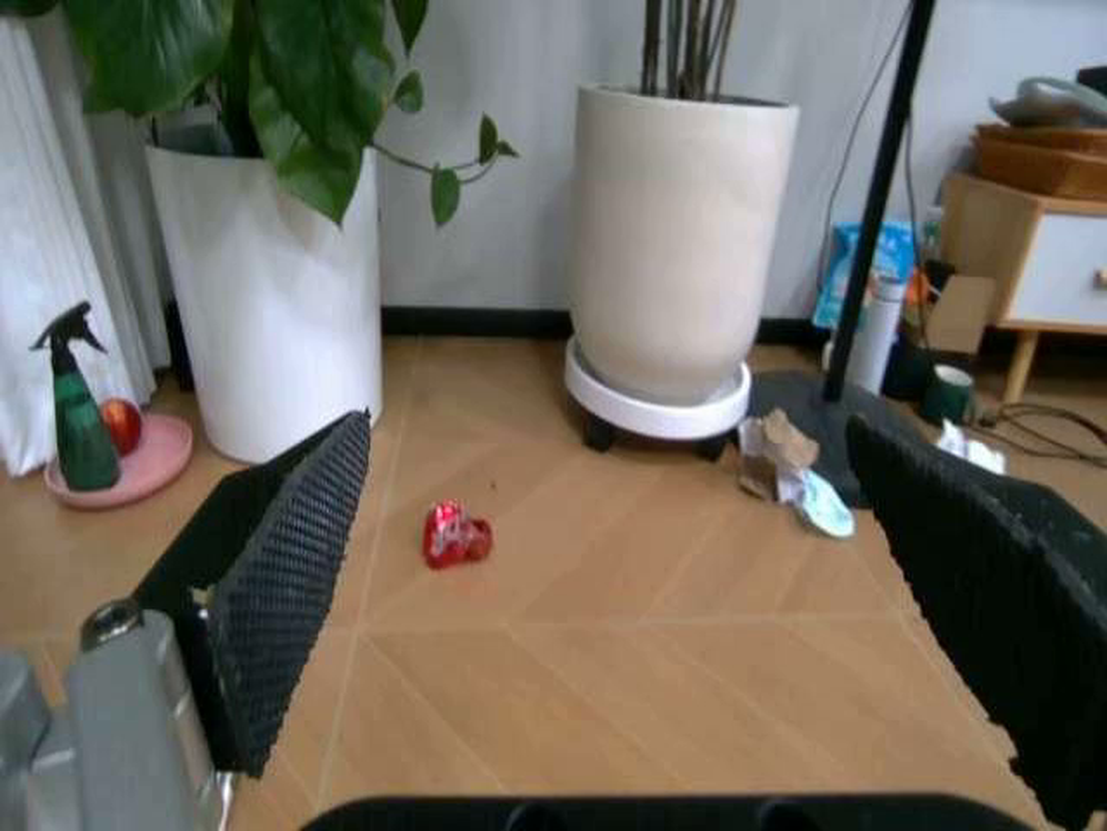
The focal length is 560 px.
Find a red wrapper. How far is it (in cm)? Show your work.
Pixel: (457, 535)
Opposite edges: (422, 534), (492, 534)
Size in the image = 492 − 422 = 70 px
Physical size ≈ 11.0 cm
Depth = focal length × physical size ÷ size in the image = 560 × 11.0 ÷ 70 = 88.0 cm
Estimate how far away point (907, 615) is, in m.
0.849
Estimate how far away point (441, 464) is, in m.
1.074
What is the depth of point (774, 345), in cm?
159.8
